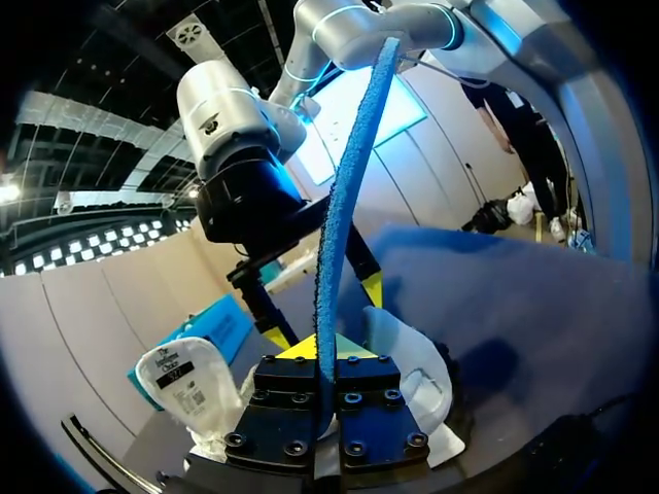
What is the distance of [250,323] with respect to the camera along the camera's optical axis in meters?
0.69

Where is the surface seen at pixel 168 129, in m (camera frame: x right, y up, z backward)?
(-3.481, 2.687, -3.226)

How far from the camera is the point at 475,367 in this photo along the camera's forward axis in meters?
0.14

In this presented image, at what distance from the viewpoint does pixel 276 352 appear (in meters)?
0.41

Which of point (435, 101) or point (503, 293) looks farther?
point (435, 101)

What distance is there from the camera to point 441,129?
1.78m

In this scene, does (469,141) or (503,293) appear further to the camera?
(469,141)

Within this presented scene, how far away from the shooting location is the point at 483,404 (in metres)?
0.10

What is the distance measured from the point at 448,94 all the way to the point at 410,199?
52.94 inches

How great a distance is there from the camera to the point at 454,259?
34.1 cm

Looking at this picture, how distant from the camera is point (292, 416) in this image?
0.06 m

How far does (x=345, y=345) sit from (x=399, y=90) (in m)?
1.67

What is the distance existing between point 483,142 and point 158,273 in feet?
12.88

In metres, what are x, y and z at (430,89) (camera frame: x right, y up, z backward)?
(1.106, 1.748, -1.648)

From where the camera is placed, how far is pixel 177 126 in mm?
3353

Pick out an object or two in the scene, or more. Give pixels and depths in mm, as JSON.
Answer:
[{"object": "insole", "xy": [349, 176], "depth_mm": 69}]

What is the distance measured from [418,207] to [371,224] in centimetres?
52.3
